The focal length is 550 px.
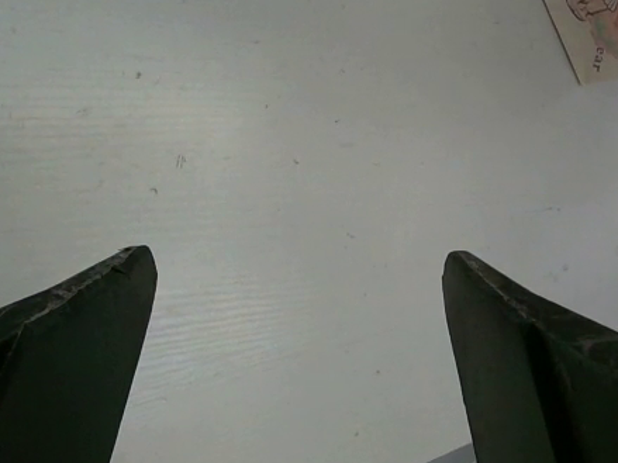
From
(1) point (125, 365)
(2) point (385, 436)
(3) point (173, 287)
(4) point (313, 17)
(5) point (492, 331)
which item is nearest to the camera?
(5) point (492, 331)

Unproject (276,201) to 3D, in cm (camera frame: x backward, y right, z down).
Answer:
(-29.8, -1.7, -1.6)

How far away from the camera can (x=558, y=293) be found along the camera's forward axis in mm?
439

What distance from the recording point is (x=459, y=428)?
1.249 feet

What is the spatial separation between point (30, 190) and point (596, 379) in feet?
0.749

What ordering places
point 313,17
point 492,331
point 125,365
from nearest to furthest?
point 492,331
point 125,365
point 313,17

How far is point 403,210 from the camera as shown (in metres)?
0.348

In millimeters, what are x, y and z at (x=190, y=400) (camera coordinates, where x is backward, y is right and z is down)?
(-276, -58, 83)

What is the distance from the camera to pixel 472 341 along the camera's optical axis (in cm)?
12.2

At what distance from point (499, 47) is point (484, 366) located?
1.114 ft

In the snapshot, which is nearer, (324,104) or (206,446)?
(206,446)

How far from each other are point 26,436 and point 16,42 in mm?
195

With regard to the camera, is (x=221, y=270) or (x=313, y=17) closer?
(x=221, y=270)

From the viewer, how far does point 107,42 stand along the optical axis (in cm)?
24.8

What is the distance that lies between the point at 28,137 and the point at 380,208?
7.69 inches

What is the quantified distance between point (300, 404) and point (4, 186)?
0.610 ft

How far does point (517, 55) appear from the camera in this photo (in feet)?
1.330

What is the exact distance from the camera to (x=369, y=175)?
1.091 feet

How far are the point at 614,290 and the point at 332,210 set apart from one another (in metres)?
0.311

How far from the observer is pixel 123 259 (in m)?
0.132

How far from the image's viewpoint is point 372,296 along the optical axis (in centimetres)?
33.6

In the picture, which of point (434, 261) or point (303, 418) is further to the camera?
point (434, 261)

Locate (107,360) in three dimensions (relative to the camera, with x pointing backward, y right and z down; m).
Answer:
(-0.121, -0.043, 0.028)
